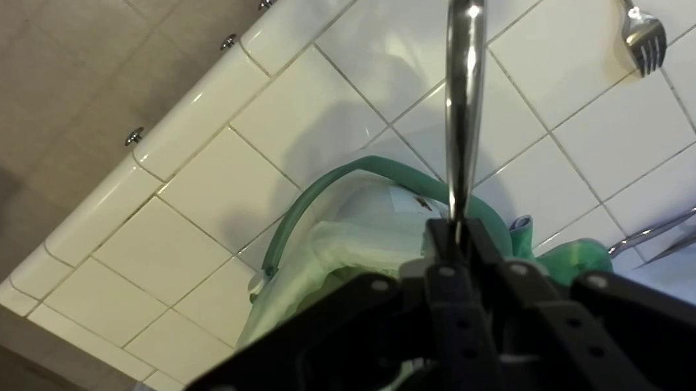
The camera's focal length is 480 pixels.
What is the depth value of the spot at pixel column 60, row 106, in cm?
Approximately 148.2 cm
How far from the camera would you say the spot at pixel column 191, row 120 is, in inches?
Approximately 18.1 in
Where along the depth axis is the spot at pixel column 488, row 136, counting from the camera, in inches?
Approximately 18.5 in
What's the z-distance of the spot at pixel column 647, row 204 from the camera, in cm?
Approximately 51.1 cm
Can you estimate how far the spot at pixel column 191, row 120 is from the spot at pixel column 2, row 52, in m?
Approximately 1.288 m
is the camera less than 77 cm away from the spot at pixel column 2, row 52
No
